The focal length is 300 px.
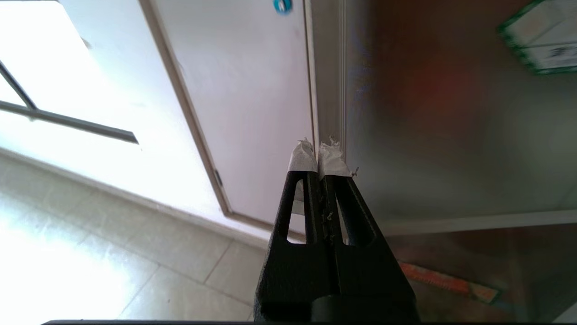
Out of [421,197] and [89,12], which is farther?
[89,12]

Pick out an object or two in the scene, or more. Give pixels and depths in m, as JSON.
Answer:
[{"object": "door", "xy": [454, 135], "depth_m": 0.557}]

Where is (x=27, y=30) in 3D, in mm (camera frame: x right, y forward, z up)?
(-1249, 1429, 629)

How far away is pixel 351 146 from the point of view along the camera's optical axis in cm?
68.2

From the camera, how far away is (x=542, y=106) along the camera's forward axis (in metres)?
0.461

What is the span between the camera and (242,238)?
1.636 m

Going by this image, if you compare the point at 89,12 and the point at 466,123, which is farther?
the point at 89,12

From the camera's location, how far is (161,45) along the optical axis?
40.04 inches

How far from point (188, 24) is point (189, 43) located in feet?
0.194

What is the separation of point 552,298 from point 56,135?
8.312 feet

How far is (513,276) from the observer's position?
718 mm

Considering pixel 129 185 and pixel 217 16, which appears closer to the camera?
pixel 217 16

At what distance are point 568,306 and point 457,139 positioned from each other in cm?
54.8

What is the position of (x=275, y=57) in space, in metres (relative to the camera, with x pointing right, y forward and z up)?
(-0.037, 0.865, 0.305)

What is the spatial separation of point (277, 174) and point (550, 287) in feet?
2.875

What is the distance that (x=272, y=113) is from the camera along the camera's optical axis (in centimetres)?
100.8

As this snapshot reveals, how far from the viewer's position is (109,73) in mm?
1222

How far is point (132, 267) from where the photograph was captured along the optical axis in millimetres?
1628
